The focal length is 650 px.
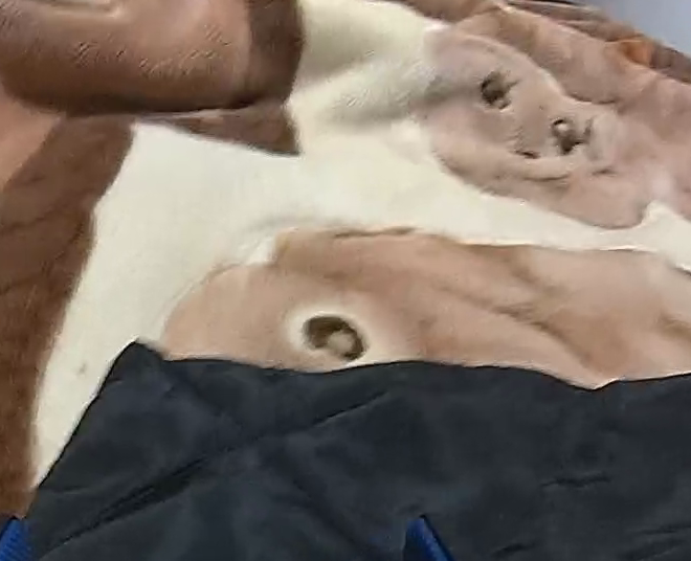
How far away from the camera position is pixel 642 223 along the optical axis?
0.490m

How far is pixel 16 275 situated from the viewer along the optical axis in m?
0.284

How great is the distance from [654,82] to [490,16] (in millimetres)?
219

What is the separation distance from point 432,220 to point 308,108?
13.7 centimetres

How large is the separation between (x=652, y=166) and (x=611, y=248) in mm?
204

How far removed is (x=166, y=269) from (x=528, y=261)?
0.715 ft

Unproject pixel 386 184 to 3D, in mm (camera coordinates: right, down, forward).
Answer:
(29, -64, 432)

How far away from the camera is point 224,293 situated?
1.033 ft

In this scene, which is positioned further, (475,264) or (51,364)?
(475,264)

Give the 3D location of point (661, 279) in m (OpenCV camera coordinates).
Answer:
(0.228, -0.006, 0.423)

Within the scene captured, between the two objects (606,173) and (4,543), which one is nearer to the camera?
(4,543)

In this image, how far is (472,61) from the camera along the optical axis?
53.2 centimetres

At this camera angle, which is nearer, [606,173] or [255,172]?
[255,172]

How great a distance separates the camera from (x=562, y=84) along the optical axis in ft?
1.967

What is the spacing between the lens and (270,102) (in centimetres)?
47.5

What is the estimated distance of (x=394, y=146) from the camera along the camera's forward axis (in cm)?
47.4

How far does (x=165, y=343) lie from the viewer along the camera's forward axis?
28.0 cm
